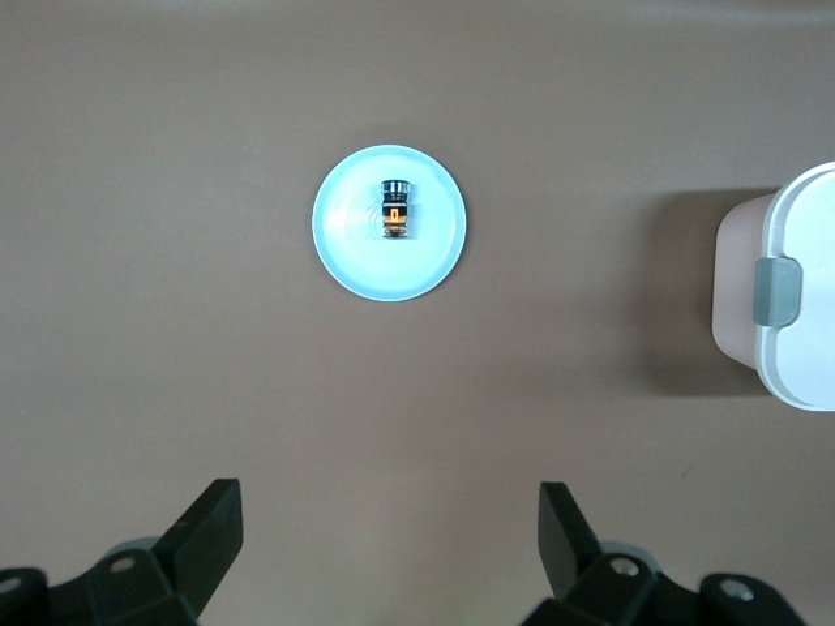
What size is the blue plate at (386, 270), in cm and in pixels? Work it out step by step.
Real size ≈ 18.6 cm
Edges: (388, 145), (388, 300)
Apparent size = 300 - 145 = 155 px
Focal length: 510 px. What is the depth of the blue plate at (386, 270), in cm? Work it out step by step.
Depth = focal length · real size / apparent size = 510 · 18.6 / 155 = 61.2 cm
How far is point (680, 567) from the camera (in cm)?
67.7
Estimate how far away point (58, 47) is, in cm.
60.7
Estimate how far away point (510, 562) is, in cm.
68.2
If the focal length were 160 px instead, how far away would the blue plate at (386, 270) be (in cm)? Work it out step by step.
Depth = focal length · real size / apparent size = 160 · 18.6 / 155 = 19.2 cm
